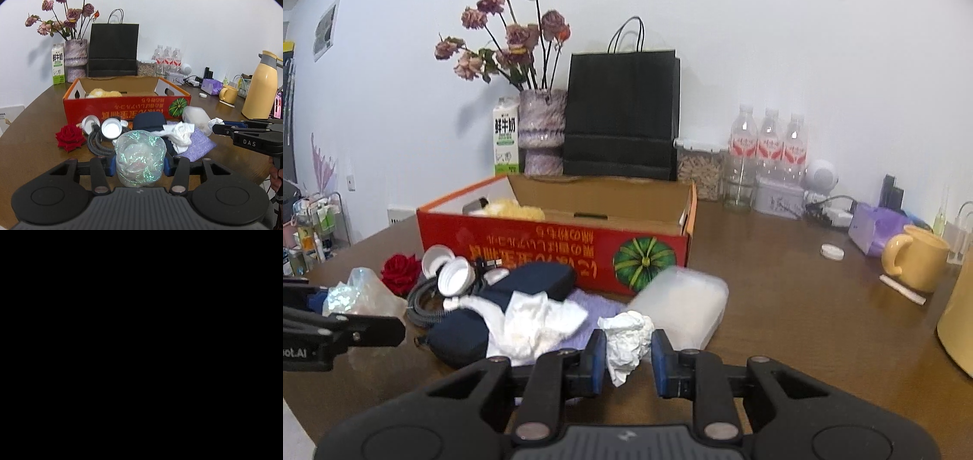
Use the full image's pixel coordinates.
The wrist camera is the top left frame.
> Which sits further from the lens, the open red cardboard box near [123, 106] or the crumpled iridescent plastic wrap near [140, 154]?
open red cardboard box
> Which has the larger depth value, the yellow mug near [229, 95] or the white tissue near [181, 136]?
yellow mug
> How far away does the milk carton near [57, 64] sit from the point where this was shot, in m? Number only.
0.58
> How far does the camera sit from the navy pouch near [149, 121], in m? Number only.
0.27
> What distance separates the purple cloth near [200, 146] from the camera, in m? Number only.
0.22
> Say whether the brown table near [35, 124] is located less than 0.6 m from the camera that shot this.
yes
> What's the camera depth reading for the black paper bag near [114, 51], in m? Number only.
0.61
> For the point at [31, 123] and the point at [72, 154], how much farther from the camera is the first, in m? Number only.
0.06
